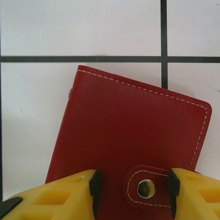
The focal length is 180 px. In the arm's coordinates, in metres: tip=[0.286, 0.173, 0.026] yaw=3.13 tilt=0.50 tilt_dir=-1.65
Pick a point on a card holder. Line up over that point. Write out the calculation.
Card holder: at (130, 133)
Going straight down, the gripper lands at: (134, 178)
Gap right in the picture: about -0.002 m
Gap up in the picture: about 0.023 m
Picture right, in the arm's axes = (cos(yaw), sin(yaw)) = (cos(3.13), sin(3.13)) = (-1.000, 0.012)
Picture up, in the arm's axes = (-sin(yaw), cos(yaw)) = (-0.012, -1.000)
Move = gap right * picture right + gap up * picture up = -0.002 * (-1.000, 0.012) + 0.023 * (-0.012, -1.000) = (0.002, -0.023) m
Goal = tip + move = (0.286, 0.173) + (0.002, -0.023) = (0.288, 0.150) m
Length of the move = sqrt(0.002^2 + (-0.023)^2) = 0.023 m
Lined up to begin with (within 0.02 m)? 0.023 >= 0.02, so no
